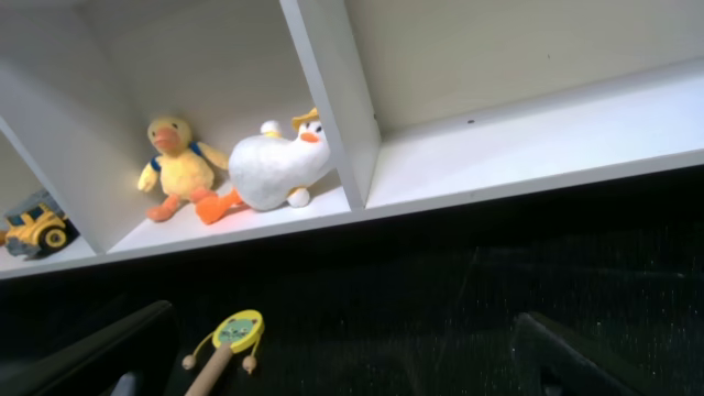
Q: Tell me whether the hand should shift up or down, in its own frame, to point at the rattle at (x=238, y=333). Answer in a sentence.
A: In the gripper's frame, pointing straight at the rattle at (x=238, y=333) requires the gripper to move down.
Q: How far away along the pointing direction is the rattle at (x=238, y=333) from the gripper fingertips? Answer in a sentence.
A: The axial distance from the jaws to the rattle at (x=238, y=333) is 17 centimeters.
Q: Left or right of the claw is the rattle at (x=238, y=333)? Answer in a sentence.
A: With respect to the fingers, the rattle at (x=238, y=333) is located on the left.
